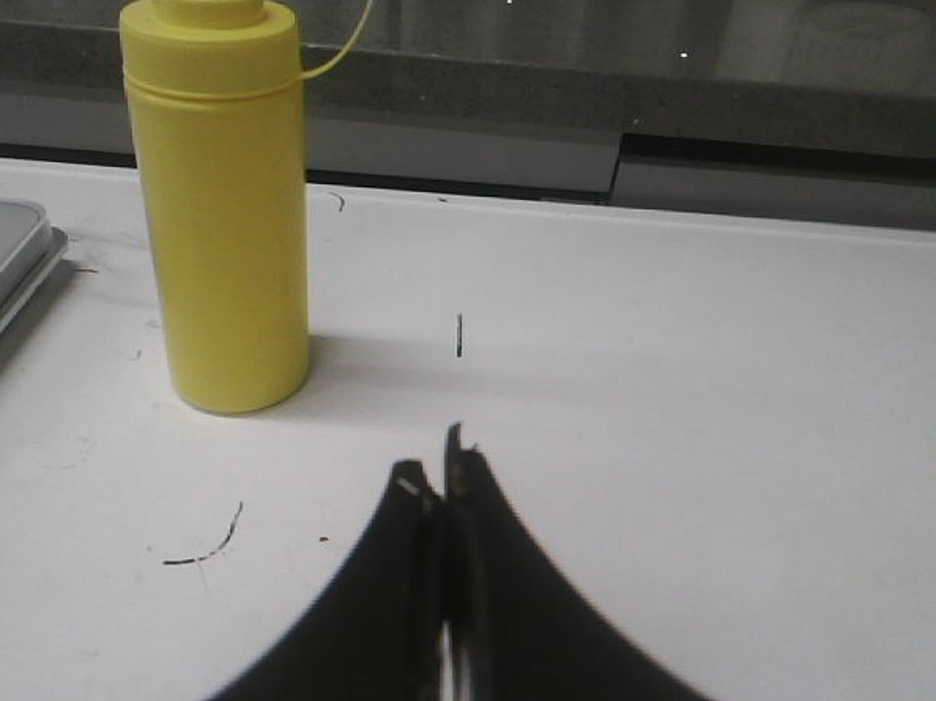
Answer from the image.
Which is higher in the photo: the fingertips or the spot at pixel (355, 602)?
The fingertips
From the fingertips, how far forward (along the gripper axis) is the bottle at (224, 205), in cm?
17.9 centimeters
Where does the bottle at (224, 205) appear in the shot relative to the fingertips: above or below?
Above
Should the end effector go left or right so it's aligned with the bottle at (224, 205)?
Left
